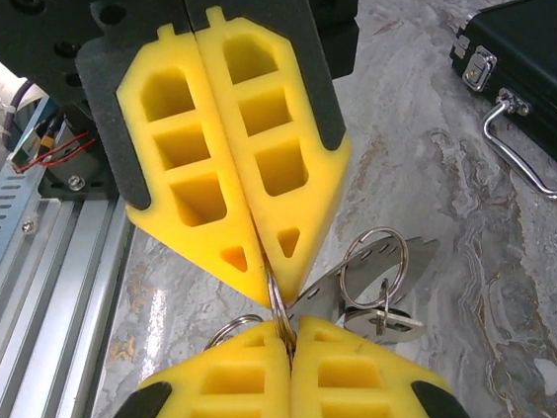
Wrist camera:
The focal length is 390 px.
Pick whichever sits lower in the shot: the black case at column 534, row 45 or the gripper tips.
the gripper tips
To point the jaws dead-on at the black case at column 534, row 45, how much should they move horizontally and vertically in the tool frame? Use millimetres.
right: 227, up: 46
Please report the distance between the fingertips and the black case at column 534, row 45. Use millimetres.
381
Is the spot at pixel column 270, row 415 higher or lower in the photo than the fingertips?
lower
